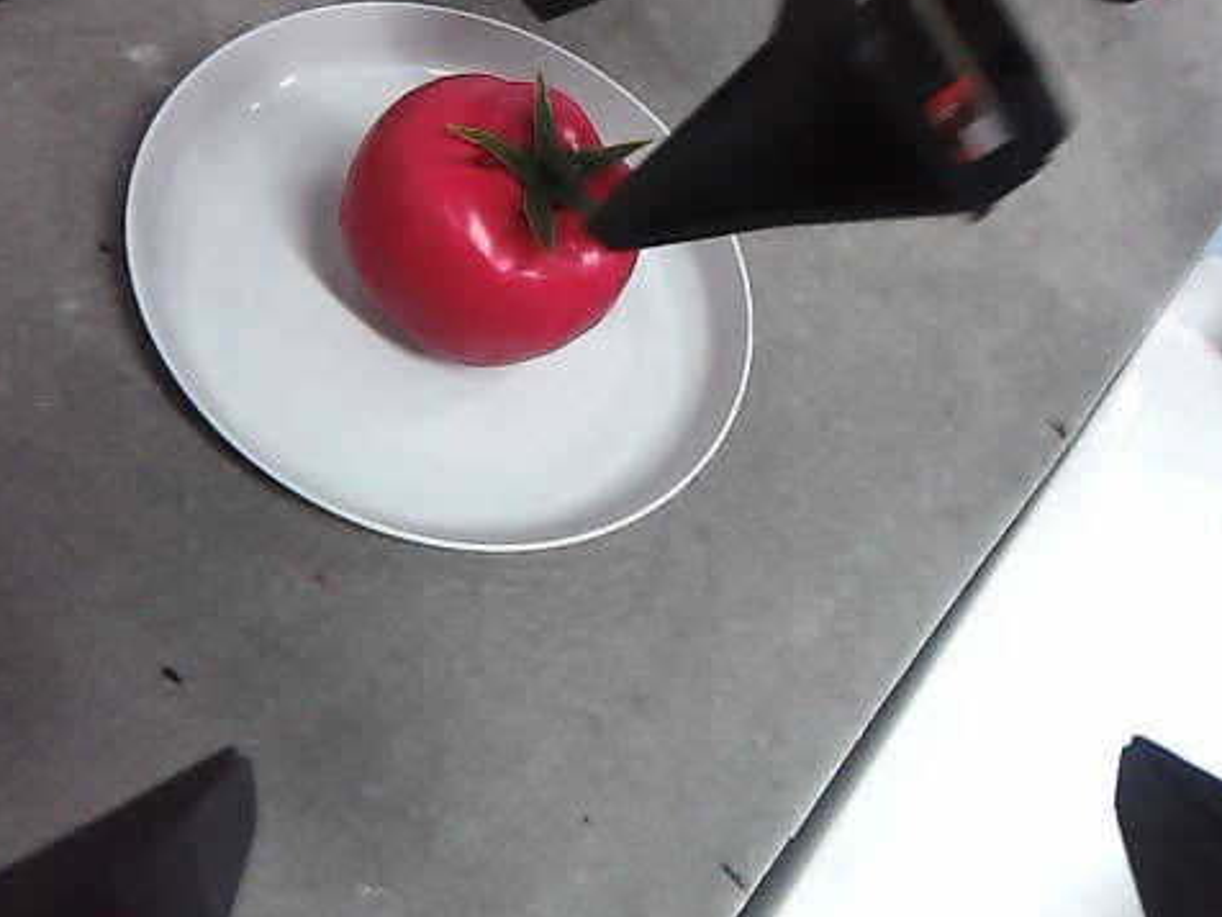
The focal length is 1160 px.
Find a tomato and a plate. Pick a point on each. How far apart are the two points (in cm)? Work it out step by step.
Tomato: pixel (478, 173), depth ≈ 31.0 cm
Plate: pixel (548, 453), depth ≈ 35.4 cm
Offset in the image plane ≈ 7.4 cm
Depth offset = 35.4 - 31.0 = 4.4 cm
Total distance = √(offset in the image plane² + depth offset²) = √(7.4² + 4.4²) = 8.6 cm
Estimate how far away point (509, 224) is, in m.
0.312
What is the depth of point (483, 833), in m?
0.308
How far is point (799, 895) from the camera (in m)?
0.339
